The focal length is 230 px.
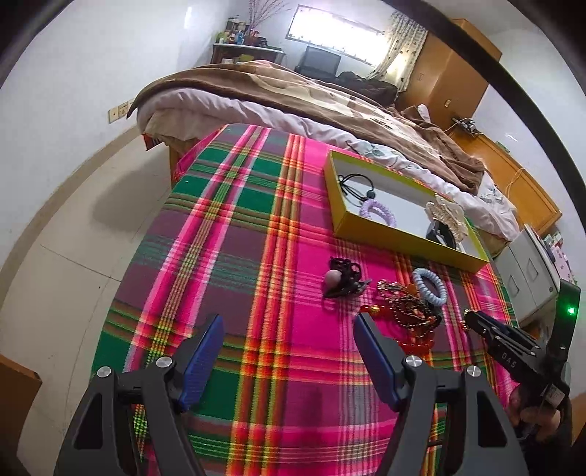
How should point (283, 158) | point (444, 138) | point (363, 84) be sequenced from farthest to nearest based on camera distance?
point (363, 84)
point (444, 138)
point (283, 158)

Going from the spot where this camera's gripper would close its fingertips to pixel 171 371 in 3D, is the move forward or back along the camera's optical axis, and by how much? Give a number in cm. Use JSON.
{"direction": "back", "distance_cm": 6.2}

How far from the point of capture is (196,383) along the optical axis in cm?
7.4

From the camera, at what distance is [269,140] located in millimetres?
337

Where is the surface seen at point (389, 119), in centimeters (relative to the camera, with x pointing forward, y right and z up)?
(127.0, 70.2, 96.5)

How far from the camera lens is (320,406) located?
125 mm

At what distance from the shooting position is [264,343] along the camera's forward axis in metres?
0.144

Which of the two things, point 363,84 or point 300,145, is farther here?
point 363,84

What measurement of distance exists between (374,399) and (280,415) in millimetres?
71

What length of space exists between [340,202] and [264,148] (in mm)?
169

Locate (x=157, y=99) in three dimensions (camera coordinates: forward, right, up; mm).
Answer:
(483, -415, 490)

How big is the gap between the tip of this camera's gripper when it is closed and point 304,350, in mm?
37

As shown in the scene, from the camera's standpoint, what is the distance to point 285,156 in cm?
31.3

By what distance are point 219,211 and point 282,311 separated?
0.114 metres

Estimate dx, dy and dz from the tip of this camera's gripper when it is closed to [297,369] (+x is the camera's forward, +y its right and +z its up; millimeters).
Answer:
(7, 5, -41)

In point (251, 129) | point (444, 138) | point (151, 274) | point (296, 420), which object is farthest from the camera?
point (444, 138)

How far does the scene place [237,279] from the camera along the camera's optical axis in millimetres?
169

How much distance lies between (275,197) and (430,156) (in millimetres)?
1125

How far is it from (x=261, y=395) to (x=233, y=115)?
2.225ft

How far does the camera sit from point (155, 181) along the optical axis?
911 millimetres

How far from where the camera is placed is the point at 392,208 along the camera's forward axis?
0.304 metres

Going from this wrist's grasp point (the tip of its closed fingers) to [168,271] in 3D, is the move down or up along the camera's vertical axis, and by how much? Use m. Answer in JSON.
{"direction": "up", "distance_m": 0.023}

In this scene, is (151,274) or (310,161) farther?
(310,161)

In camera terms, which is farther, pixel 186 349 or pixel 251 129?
pixel 251 129

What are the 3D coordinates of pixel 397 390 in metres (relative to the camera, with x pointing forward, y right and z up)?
(0.065, 0.039, -0.049)

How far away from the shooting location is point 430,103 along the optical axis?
145.6 cm

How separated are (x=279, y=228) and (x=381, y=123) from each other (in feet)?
3.847
